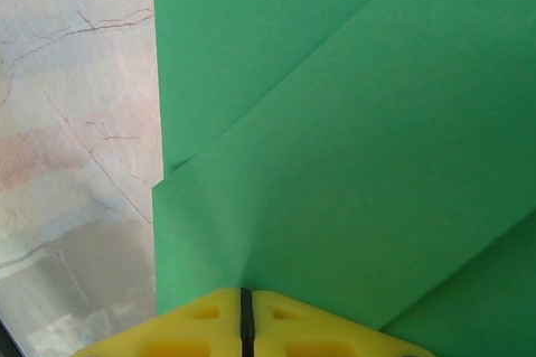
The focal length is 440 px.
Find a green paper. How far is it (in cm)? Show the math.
Position in the image: (447, 111)
Edges: (331, 38), (503, 232)
Apparent size = √((503 − 331)² + (232 − 38)²) = 259 px
Real size ≈ 3.3 cm
Distance = focal length × real size / apparent size = 440 × 3.3 / 259 = 5.6 cm
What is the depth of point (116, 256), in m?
0.139
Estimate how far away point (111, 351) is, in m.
0.065
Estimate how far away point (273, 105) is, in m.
0.073
